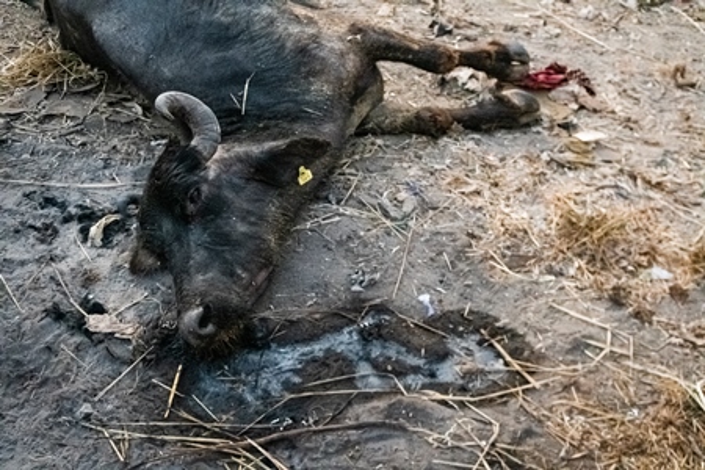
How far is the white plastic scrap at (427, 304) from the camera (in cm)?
445.3
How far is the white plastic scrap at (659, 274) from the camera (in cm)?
452.0
